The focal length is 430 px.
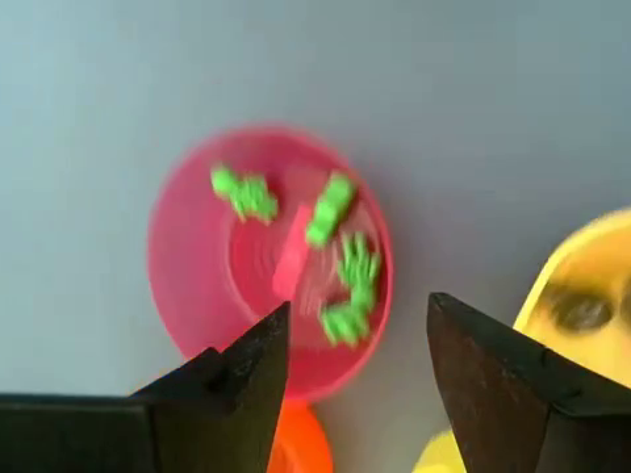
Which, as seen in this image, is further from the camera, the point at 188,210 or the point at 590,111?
the point at 188,210

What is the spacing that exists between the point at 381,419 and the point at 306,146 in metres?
0.137

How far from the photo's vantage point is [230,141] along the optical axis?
0.187 meters

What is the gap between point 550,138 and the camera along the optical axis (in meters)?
0.171

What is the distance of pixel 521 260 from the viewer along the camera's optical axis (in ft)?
0.589

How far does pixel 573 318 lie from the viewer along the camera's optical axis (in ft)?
0.529

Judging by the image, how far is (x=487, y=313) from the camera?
18.7cm

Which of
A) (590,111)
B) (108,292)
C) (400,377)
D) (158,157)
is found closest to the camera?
(590,111)

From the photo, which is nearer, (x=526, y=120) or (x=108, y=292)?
(x=526, y=120)

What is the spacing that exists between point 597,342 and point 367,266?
9.5 centimetres

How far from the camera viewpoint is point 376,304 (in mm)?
193

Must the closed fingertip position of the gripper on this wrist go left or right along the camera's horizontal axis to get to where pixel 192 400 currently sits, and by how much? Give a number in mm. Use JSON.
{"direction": "left", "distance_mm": 25}

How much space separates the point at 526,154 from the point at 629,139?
3.5cm

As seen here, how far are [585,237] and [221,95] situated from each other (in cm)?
18.5

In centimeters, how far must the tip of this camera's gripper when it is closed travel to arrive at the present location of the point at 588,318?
10.7

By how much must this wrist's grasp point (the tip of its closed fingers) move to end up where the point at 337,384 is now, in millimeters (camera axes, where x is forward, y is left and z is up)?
(59, 0, -38)

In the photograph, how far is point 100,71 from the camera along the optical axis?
262mm

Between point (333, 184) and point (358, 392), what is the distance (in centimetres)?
10.5

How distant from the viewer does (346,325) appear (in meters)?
0.181

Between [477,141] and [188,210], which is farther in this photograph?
[188,210]

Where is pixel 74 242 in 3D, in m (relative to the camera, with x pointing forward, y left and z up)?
(0.286, 0.165, -0.004)

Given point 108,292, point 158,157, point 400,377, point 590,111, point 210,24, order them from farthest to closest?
point 108,292 → point 158,157 → point 210,24 → point 400,377 → point 590,111

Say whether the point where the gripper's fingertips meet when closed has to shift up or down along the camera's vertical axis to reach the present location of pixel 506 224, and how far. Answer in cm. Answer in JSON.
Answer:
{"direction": "up", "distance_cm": 2.5}

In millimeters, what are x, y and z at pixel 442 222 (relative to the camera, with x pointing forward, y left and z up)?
(191, -56, 6)

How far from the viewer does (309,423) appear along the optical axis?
21.2 cm

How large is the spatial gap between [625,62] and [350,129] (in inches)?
4.30

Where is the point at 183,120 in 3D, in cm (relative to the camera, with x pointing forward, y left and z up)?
(24.1, 7.5, 6.6)
